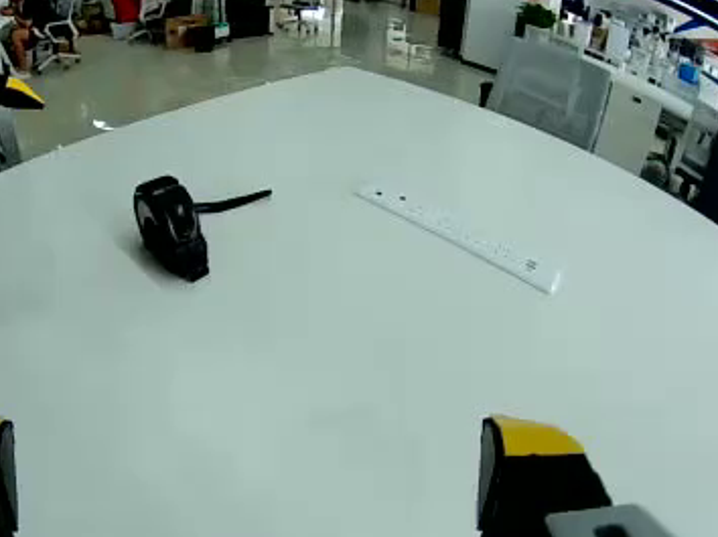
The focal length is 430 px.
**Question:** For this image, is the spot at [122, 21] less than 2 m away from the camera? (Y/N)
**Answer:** N.

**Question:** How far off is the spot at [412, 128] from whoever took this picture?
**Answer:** Approx. 0.82 m.

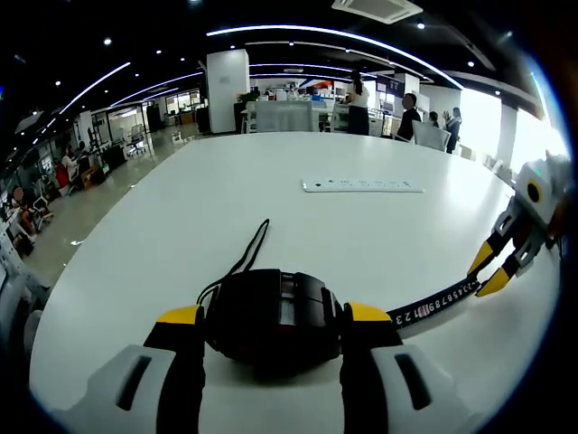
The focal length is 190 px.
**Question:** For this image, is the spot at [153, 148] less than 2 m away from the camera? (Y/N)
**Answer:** N.

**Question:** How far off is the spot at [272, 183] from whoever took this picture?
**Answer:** Approx. 0.37 m.

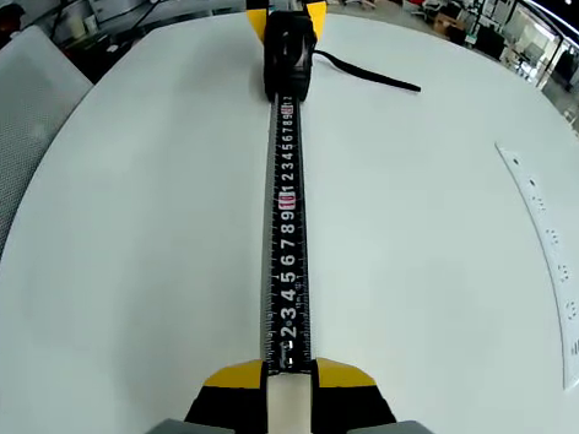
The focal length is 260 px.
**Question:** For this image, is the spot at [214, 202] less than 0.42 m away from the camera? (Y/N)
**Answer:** Y.

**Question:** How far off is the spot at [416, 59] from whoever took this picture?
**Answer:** Approx. 0.35 m.

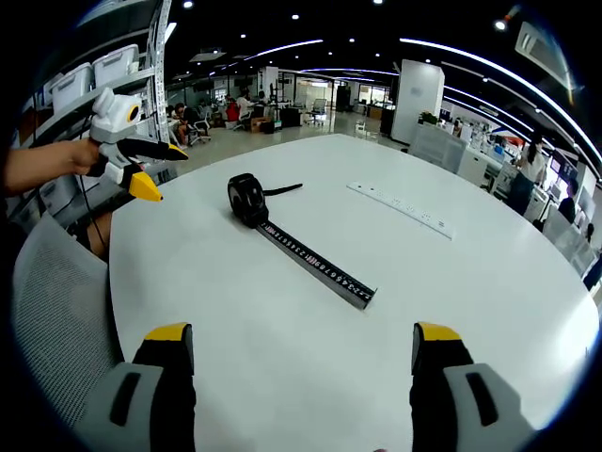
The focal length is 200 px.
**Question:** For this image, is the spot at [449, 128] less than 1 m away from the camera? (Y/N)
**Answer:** N.

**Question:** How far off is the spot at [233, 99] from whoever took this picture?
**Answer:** Approx. 4.49 m.

